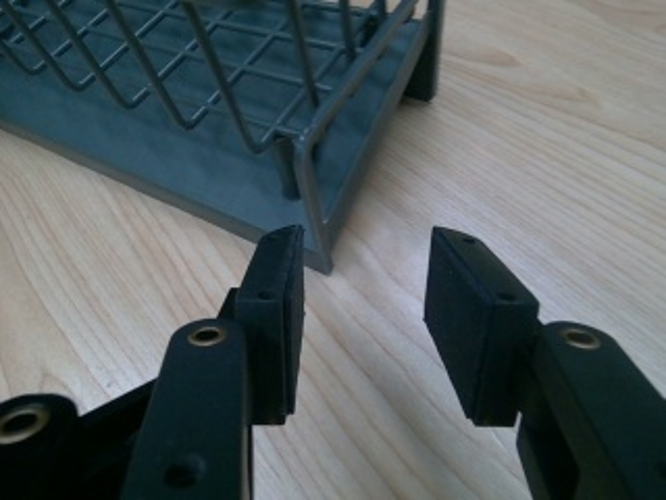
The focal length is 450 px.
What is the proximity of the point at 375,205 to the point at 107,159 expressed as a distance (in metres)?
0.109

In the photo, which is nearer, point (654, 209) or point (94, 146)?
point (654, 209)

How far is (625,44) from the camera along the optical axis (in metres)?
0.194

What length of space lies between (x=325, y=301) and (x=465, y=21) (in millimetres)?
157

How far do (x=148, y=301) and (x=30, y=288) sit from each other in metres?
0.053

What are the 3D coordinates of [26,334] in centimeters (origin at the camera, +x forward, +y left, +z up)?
(16.4, 11.3, -3.1)

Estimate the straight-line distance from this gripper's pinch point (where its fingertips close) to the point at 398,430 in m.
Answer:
0.048

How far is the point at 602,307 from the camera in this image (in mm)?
138

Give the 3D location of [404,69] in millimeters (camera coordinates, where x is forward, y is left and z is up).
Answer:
(160, -25, 64)

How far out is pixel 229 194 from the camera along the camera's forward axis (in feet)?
0.519

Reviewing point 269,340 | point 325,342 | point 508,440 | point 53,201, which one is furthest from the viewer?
point 53,201

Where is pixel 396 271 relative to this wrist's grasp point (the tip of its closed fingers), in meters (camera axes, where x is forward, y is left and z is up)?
(0.041, -0.013, -0.001)

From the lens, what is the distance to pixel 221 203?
15.8cm

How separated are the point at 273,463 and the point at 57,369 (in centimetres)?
8.5

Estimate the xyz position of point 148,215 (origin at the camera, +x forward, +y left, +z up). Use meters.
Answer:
(0.184, 0.075, 0.014)

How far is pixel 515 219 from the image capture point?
15.8cm

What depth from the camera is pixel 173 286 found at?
0.164m

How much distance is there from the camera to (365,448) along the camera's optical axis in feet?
0.416

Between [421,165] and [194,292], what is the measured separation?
0.098m

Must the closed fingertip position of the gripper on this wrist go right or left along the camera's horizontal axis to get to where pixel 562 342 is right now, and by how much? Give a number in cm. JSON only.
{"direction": "right", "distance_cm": 2.6}

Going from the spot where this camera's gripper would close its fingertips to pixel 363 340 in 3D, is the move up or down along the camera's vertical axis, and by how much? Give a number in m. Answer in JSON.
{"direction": "down", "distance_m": 0.022}

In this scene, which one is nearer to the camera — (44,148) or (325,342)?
(325,342)

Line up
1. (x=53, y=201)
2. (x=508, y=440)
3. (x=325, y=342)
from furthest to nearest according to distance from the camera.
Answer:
1. (x=53, y=201)
2. (x=325, y=342)
3. (x=508, y=440)

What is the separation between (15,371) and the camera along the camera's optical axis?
6.18 inches

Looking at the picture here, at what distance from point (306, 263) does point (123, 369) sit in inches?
2.79

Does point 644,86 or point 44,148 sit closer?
point 644,86

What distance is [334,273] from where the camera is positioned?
15.7 cm
